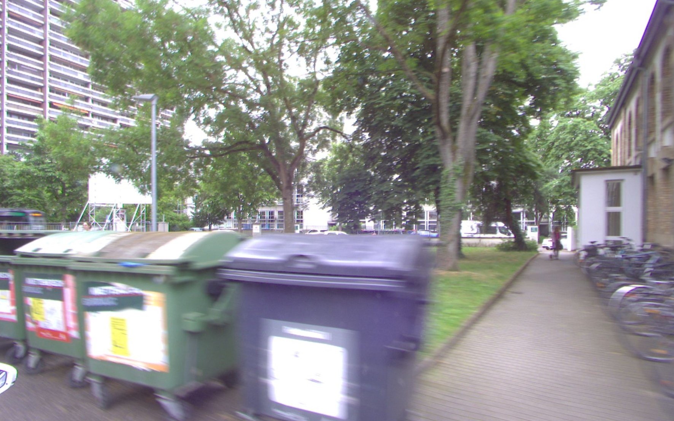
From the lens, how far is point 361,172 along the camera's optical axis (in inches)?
743

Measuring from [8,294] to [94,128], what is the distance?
36.8ft

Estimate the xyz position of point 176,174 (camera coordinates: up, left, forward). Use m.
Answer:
(1.46, 6.75, 16.02)

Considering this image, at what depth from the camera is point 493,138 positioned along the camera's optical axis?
13922mm

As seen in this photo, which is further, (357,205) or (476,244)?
(476,244)

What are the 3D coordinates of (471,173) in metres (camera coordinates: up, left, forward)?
(1.07, -4.07, 11.23)

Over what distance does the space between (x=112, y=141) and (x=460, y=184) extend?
1055cm

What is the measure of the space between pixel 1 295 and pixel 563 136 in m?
35.0

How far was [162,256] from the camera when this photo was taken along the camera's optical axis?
9.06 feet

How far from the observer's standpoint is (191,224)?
56.1 m

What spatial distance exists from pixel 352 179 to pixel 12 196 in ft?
182

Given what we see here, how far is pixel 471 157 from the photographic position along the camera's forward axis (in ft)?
37.2

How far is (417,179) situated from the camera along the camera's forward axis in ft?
62.5

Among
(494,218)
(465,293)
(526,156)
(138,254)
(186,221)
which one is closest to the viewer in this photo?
(138,254)

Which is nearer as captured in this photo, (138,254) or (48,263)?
(138,254)

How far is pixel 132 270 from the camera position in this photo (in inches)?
112

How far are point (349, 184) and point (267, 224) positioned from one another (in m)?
43.7

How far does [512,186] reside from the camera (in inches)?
789

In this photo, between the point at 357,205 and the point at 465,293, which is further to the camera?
the point at 357,205

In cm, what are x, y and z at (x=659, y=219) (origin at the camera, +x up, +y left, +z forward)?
(-26, -1038, 1171)

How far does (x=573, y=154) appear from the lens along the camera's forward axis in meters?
35.4

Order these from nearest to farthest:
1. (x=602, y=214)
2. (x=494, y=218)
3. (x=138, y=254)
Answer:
(x=138, y=254) → (x=602, y=214) → (x=494, y=218)

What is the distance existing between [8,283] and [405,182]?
48.4ft
